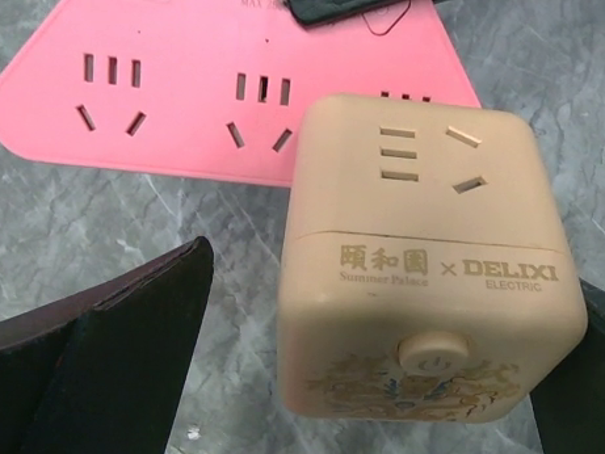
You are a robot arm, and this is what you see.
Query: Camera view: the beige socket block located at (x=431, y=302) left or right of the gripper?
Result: Right
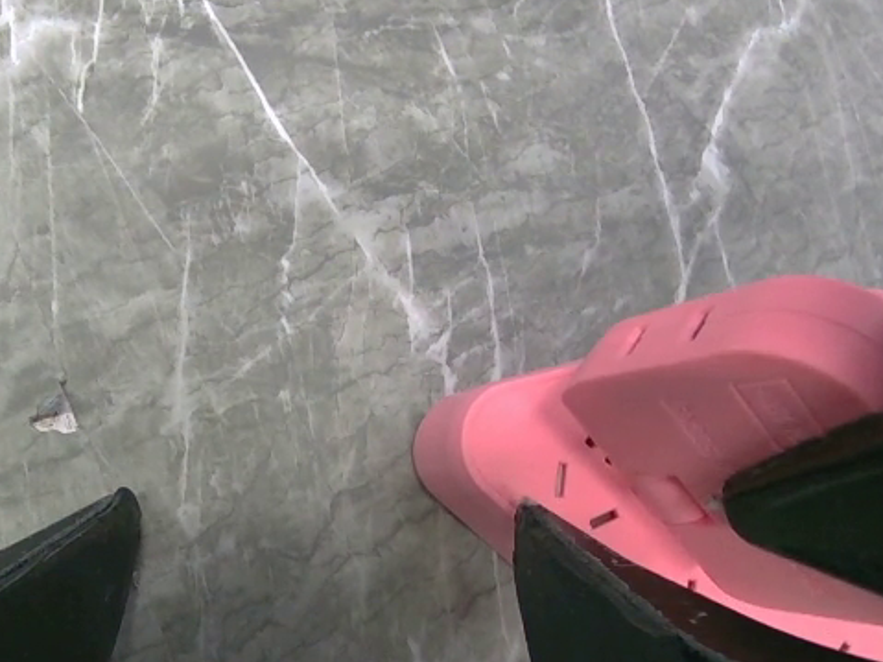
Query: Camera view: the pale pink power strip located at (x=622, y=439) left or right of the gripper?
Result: Right
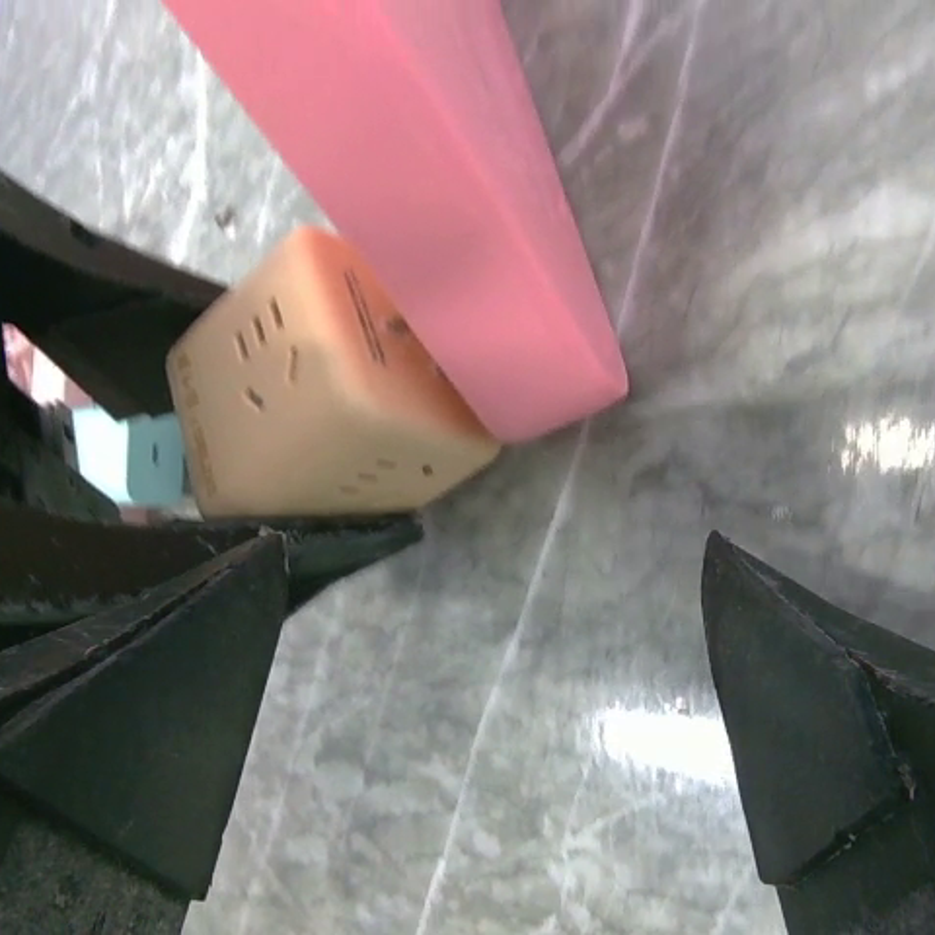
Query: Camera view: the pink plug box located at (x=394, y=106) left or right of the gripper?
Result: Left
